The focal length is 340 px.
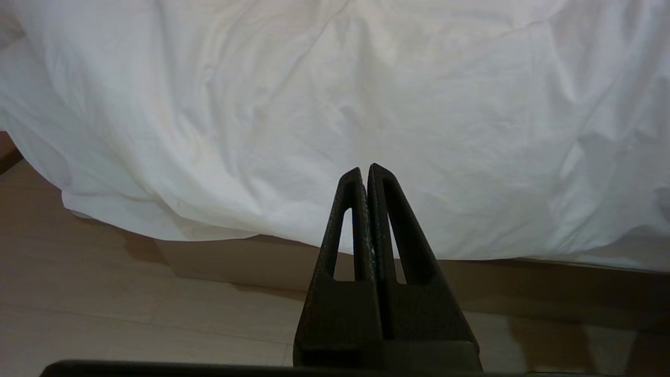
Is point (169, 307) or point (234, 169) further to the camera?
point (169, 307)

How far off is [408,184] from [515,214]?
120 millimetres

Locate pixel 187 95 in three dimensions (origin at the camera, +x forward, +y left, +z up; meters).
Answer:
(0.374, 0.168, 0.109)

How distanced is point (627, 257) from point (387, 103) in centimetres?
32.8

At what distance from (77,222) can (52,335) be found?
1.130ft

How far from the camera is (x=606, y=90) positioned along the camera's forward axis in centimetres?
34.5

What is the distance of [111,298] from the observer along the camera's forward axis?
81.7 cm

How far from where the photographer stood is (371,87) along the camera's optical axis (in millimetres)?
380

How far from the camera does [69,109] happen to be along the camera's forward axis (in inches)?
15.17

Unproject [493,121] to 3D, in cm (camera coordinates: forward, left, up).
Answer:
(35.4, -16.3, 7.5)

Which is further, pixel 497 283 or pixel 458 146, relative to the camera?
pixel 497 283

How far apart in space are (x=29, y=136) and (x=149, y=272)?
429 millimetres

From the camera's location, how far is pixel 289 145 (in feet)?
1.235

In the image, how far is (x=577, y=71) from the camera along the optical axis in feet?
1.157

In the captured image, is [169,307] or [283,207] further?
[169,307]

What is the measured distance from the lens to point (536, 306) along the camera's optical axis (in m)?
0.707

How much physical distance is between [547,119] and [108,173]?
2.081 feet

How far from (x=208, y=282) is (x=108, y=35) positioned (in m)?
0.602

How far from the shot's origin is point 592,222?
37.2cm

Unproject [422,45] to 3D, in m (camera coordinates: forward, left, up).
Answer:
(0.382, -0.096, 0.168)

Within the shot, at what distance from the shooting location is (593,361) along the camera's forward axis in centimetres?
68.7
